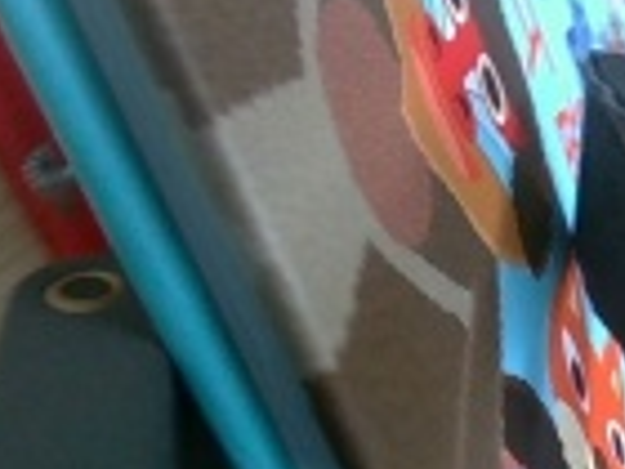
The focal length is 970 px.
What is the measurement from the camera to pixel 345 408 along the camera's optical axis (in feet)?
0.232

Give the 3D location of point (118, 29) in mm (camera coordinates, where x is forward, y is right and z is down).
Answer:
(62, -13, -13)

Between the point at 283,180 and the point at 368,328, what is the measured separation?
1.4cm

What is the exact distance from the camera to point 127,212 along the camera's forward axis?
0.222 feet

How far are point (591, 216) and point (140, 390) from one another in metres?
0.064

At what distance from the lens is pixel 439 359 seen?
3.35 inches

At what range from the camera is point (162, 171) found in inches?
2.63

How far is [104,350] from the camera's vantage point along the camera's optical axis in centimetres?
6.9

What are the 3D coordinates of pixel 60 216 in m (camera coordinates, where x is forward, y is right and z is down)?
(0.162, -0.041, -0.003)

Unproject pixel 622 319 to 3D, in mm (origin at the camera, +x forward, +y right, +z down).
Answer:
(98, 31, 8)

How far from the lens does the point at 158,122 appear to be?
6.4cm

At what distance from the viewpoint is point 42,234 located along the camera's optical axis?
0.548ft

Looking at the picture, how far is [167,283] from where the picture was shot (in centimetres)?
6.9

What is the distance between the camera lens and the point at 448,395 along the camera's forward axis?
0.085m

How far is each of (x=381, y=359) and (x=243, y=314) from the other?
0.013 metres
